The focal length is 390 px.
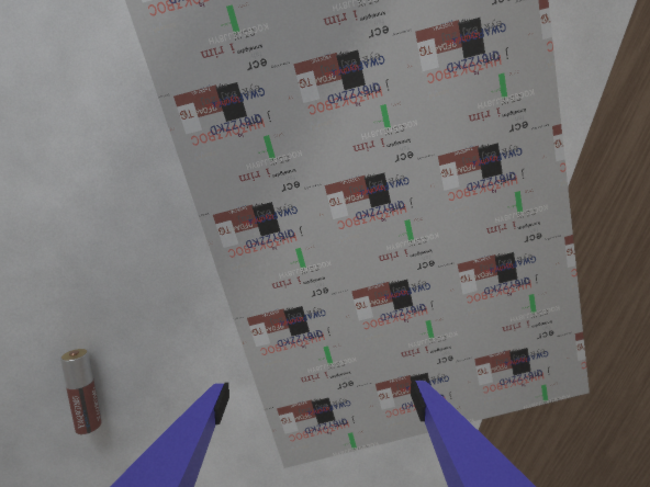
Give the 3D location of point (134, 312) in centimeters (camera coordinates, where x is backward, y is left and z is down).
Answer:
(-23.5, 11.4, 4.1)

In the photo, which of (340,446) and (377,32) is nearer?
(377,32)

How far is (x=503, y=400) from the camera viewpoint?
260 mm

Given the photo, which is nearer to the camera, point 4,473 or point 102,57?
point 102,57

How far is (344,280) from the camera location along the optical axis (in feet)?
0.770

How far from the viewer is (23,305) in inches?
9.09

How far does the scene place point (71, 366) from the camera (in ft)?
0.742

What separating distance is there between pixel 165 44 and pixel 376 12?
109mm

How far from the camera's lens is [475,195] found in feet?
0.740

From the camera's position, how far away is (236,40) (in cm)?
20.1

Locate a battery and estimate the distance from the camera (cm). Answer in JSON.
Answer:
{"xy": [81, 391], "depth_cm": 23.1}

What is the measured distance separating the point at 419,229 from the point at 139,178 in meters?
0.161

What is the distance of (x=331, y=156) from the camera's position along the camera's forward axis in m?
0.217

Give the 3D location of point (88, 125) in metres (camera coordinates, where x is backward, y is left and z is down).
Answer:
(-0.208, 0.126, -0.063)

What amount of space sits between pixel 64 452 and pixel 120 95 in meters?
0.228

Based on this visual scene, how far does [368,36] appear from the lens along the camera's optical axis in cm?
20.3

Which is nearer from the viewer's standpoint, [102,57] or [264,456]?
[102,57]

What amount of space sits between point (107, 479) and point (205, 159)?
0.735 ft
